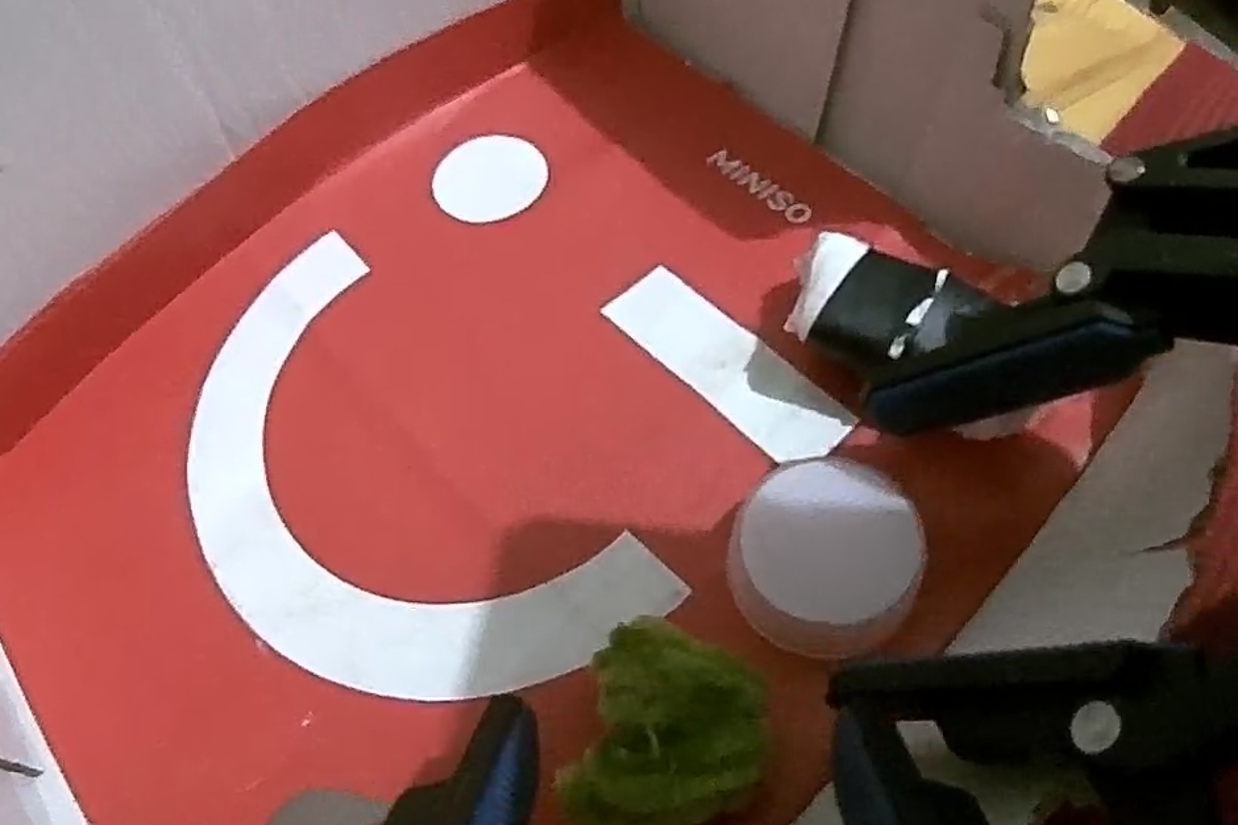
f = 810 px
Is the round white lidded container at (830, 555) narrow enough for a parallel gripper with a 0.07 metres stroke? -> yes
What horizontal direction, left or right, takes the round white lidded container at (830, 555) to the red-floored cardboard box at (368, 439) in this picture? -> left
